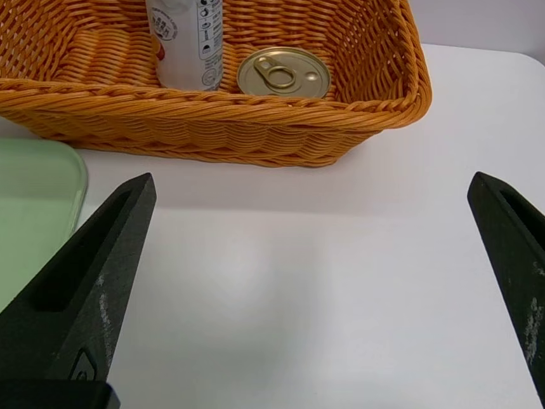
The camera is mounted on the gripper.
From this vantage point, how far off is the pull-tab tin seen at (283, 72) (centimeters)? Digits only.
30
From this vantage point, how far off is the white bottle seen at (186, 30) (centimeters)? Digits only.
27
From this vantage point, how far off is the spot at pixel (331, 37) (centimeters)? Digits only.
36
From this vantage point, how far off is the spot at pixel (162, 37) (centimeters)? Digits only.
28
